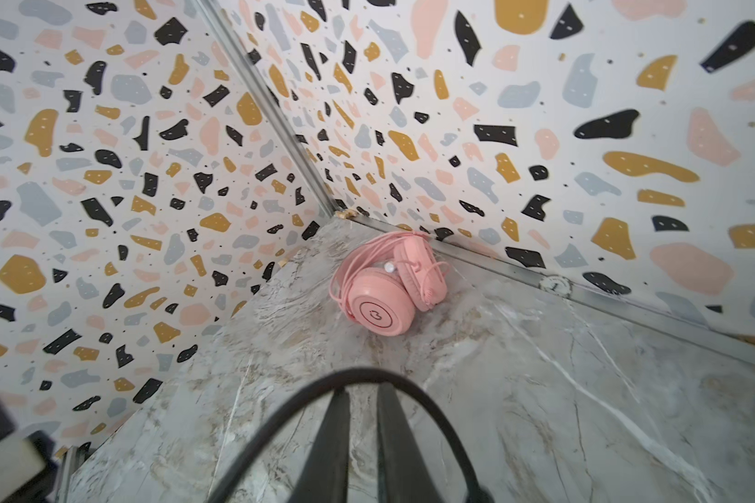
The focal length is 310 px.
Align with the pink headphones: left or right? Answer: right
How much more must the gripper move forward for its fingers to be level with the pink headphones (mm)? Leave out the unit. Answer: 269
